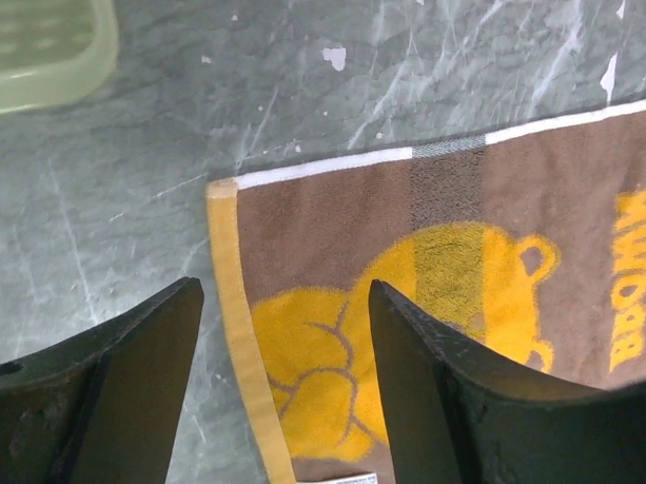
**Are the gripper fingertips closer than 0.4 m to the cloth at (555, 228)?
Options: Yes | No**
Yes

